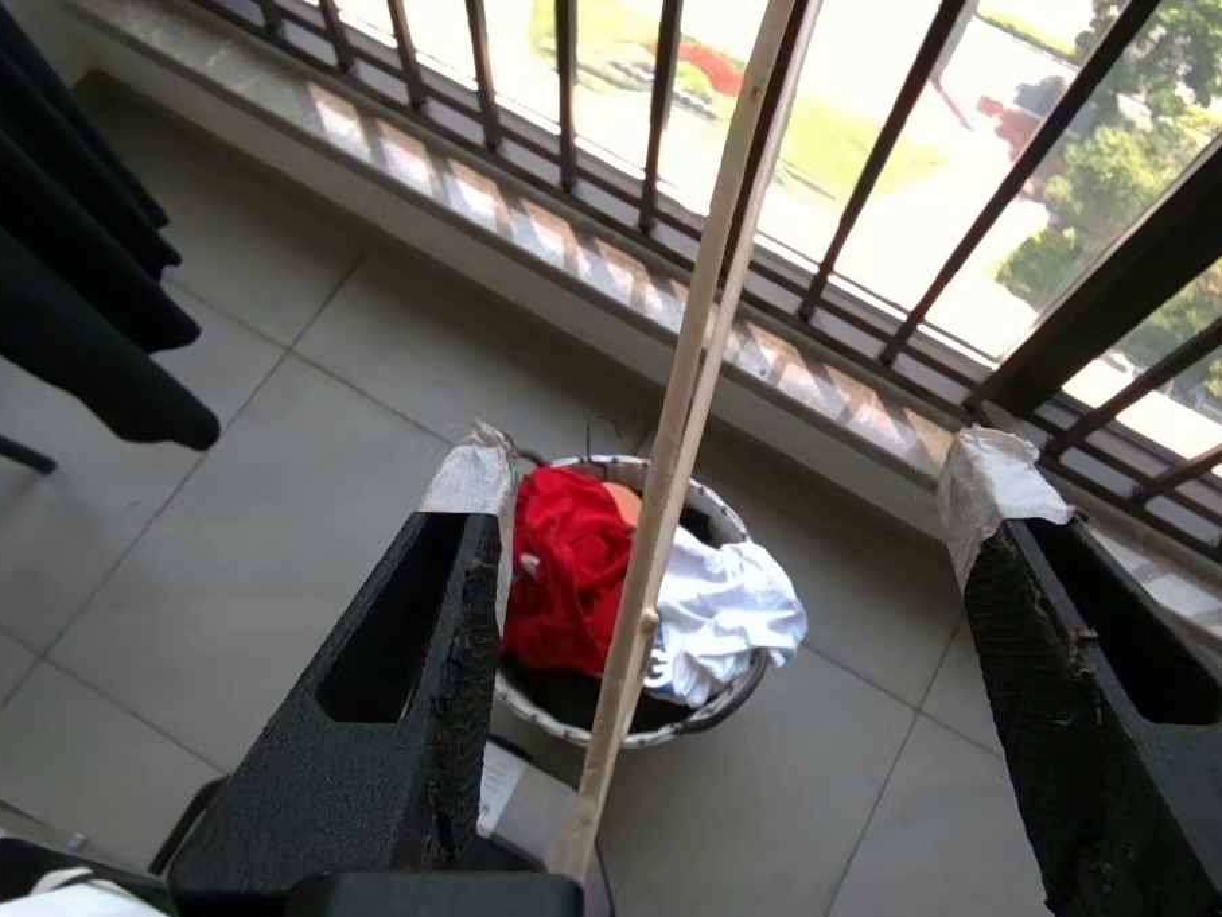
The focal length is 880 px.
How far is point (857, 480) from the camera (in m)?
1.342
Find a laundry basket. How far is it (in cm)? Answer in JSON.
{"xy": [619, 469], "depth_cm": 111.7}
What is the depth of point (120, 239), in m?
0.843
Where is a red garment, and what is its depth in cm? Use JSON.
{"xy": [571, 529], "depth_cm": 100.8}
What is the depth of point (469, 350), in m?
1.505
